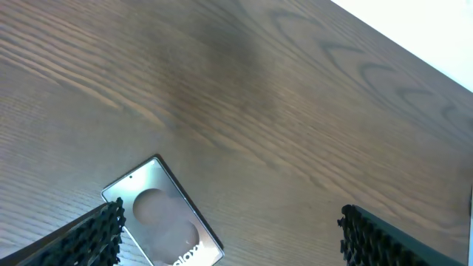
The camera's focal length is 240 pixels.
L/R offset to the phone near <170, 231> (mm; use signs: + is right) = -87
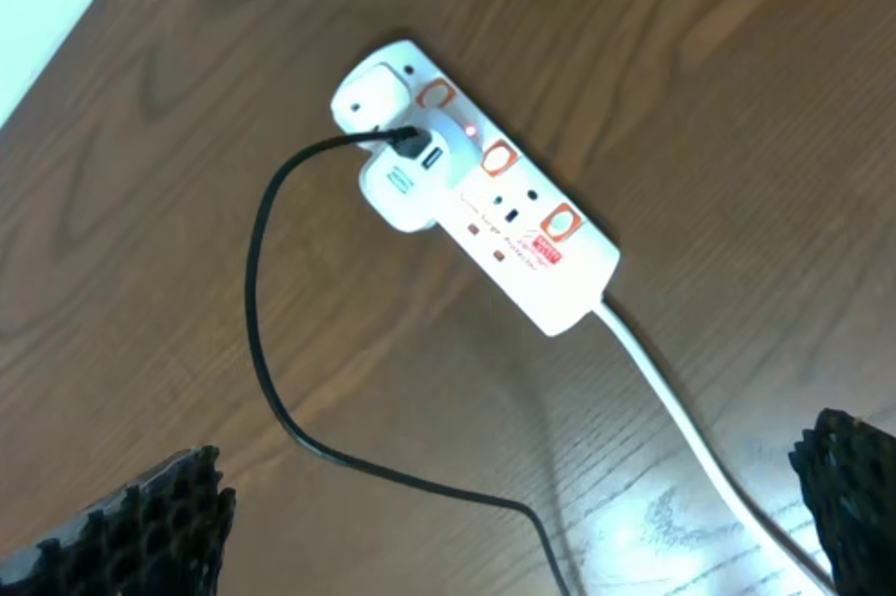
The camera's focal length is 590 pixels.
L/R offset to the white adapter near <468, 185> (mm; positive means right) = -14
